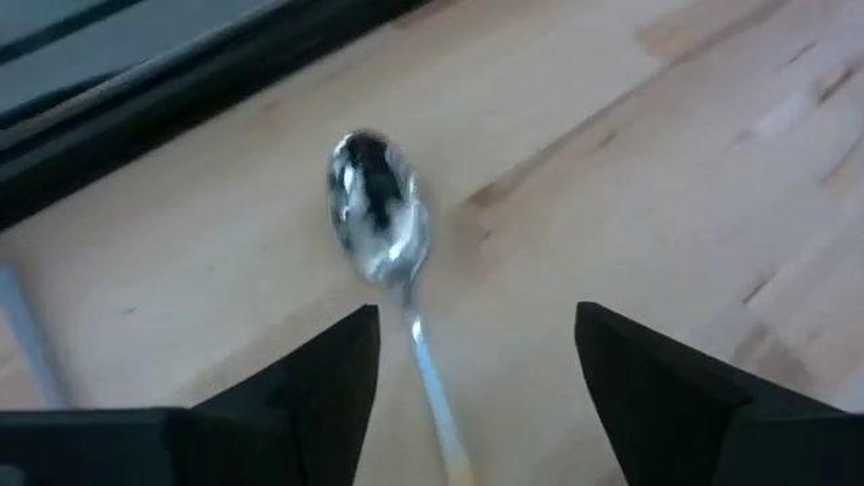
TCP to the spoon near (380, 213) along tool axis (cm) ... 5.4
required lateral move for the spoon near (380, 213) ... left
